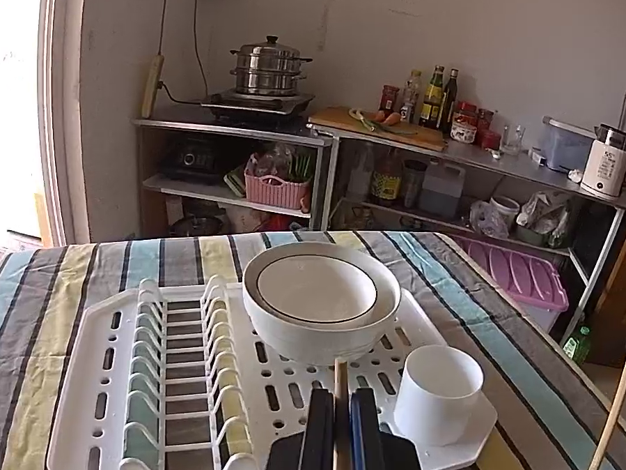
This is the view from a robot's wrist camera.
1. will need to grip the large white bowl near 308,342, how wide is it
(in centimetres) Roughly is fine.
Close to 15 centimeters.
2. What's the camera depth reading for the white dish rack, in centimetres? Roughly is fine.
Looks like 36 centimeters.
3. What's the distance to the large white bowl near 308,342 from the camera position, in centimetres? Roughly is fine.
Looks like 37 centimeters.
